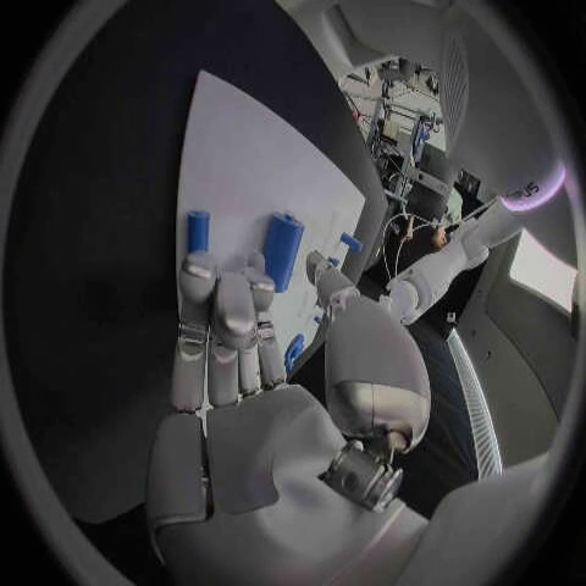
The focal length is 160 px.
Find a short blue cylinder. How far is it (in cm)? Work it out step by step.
Position in the image: (283, 235)
Edge pixels: (264, 248), (296, 257)
Apparent size = √((296 − 264)² + (257 − 248)²) = 33 px
Real size ≈ 3.1 cm
Distance = focal length × real size ÷ apparent size = 160 × 3.1 ÷ 33 = 15.0 cm
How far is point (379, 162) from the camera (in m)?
1.177
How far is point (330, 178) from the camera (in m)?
0.203
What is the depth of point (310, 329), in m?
0.441
